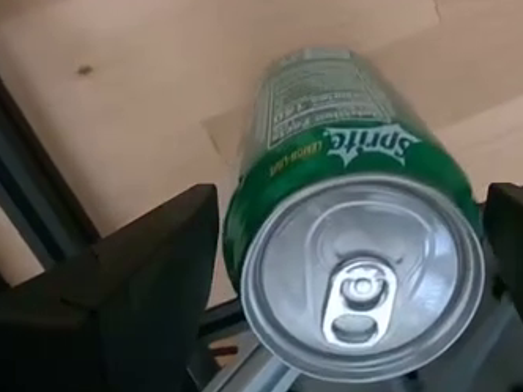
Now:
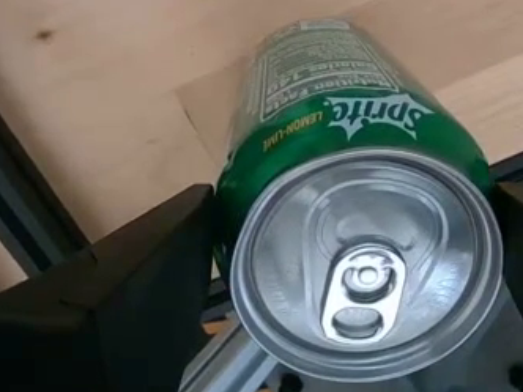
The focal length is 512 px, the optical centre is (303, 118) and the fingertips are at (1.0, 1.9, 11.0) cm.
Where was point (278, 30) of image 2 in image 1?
[283, 57]
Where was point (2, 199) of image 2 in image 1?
[40, 220]
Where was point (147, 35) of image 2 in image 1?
[179, 71]
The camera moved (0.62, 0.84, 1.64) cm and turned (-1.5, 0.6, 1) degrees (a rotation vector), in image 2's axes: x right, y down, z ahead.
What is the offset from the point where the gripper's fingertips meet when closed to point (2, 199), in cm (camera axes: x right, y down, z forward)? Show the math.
Match in image 1: (40, 220)
Lens distortion: small
Without the rotation = (40, 220) rotated by (1.5, -0.6, -1) degrees = (36, 211)
Parallax in x = 36 - 2 = 34 px
Pixels from centre = 36 - 303 = -267 px
Depth = (focal length · move right - pixels from centre · move ahead) / parallax = (512 · 0.62 - (-267) · 1.64) / 34 = (317.44 - (-437.88)) / 34 = 755.32 / 34 = 22.2 cm
Right of the camera ≈ -13.2 cm
Down from the camera ≈ 3.6 cm
Offset = (right, down, depth) - fingertips = (-13.2, 3.6, 22.2) - (1.0, 1.9, 11.0) = (-14.2, 1.7, 11.2) cm
Between the fingers? no
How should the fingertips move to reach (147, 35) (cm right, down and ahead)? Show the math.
Match in image 1: (179, 71)
Lens distortion: small
Without the rotation = (179, 71) rotated by (1.5, -0.6, -1) degrees = (172, 60)
Parallax in x = 172 - 147 = 25 px
Pixels from centre = 172 - 303 = -131 px
Depth = (focal length · move right - pixels from centre · move ahead) / parallax = (512 · 0.62 - (-131) · 1.64) / 25 = (317.44 - (-214.84)) / 25 = 532.28 / 25 = 21.3 cm
Right of the camera = (x - centre x) · depth / focal length = (147 - 303) · 21.3 / 512 = -6.5 cm
Down from the camera = (y - centre y) · depth / focal length = (35 - 118) · 21.3 / 512 = -3.5 cm
Offset = (right, down, depth) - fingertips = (-6.5, -3.5, 21.3) - (1.0, 1.9, 11.0) = (-7.5, -5.4, 10.3) cm
Between the fingers? no
